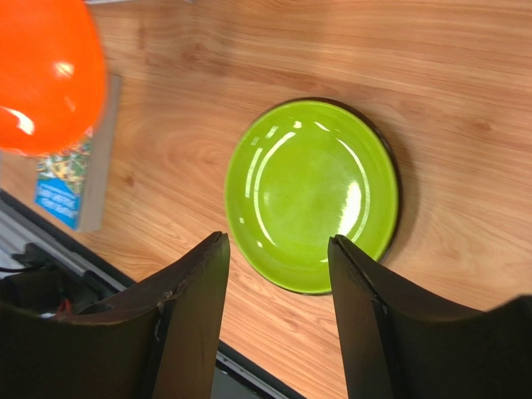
Would the test x > width / 2 evaluate to true for the orange plate near 17,79?

no

From which side should air be blown at the orange plate near 17,79 to move it toward the photo's middle, right or left?

left

